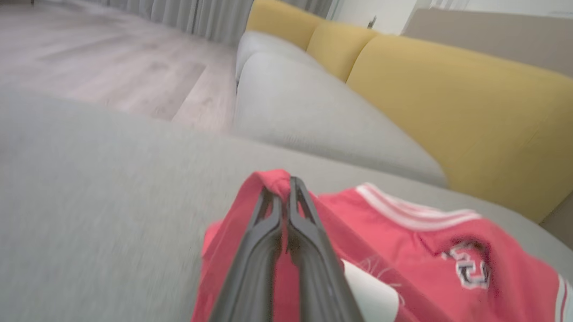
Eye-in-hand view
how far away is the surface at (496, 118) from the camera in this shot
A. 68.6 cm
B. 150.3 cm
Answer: A. 68.6 cm
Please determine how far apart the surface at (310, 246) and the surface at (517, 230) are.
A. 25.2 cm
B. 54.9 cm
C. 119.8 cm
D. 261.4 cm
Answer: B. 54.9 cm
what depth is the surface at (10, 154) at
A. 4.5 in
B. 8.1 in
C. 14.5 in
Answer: B. 8.1 in
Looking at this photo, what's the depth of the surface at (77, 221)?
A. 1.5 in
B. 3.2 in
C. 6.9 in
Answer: C. 6.9 in
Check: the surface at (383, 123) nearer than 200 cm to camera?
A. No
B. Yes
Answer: B. Yes
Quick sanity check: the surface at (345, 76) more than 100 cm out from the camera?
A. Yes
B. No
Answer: A. Yes
